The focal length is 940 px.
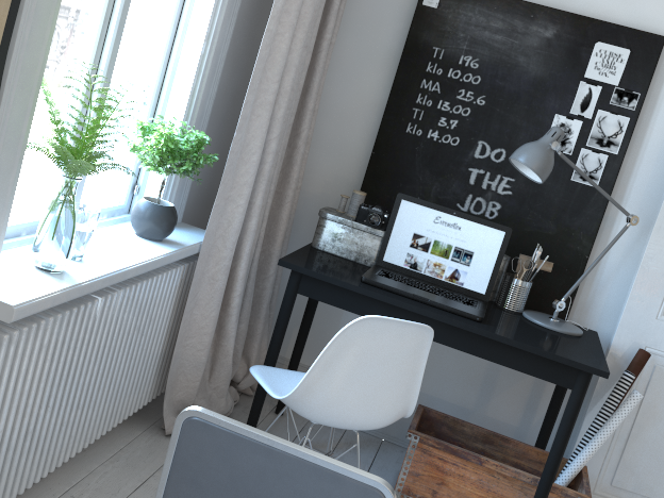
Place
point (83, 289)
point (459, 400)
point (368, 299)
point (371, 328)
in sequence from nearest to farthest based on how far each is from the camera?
point (83, 289)
point (371, 328)
point (368, 299)
point (459, 400)

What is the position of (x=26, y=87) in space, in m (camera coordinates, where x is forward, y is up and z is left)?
(2.12, 0.37, 0.71)

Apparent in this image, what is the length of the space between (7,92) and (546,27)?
237cm

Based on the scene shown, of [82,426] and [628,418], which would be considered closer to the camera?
[82,426]

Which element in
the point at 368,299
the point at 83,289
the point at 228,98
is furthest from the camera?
the point at 228,98

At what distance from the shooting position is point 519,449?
3.73 metres

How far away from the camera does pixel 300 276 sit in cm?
338

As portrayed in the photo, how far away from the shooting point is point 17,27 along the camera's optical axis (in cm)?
200

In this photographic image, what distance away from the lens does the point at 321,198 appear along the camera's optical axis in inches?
161

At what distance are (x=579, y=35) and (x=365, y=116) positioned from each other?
901 millimetres

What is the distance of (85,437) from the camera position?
9.59 feet

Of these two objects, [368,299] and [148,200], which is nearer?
[148,200]

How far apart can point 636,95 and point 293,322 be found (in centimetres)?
169

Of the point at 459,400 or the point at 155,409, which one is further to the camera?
the point at 459,400

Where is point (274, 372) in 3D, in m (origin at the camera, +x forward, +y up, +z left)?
(3.14, -0.41, 0.19)

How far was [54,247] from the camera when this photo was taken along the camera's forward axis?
2358 mm

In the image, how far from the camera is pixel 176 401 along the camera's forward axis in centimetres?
351

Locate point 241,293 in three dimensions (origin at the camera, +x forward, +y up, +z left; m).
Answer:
(3.48, -0.16, 0.34)

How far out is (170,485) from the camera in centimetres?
178

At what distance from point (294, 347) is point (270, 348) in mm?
543

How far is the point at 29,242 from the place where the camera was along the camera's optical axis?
2582mm

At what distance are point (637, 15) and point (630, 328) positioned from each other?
121 cm

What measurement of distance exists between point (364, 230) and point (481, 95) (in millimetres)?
741
